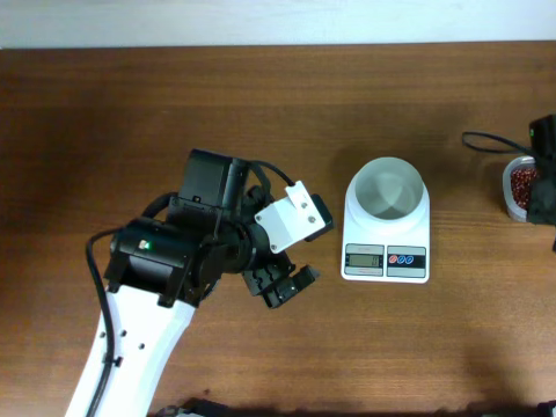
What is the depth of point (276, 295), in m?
0.622
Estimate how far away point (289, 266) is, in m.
0.591
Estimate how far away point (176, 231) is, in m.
0.458
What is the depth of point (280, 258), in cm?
59.7
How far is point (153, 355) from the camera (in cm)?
43.0
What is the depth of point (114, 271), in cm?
44.1
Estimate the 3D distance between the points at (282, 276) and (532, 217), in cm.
37.1
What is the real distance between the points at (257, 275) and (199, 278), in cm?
15.9
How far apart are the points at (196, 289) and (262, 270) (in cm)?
14.5
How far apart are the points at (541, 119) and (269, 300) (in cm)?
39.5
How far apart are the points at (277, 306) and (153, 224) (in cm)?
20.7
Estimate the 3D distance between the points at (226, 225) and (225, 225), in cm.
0.2
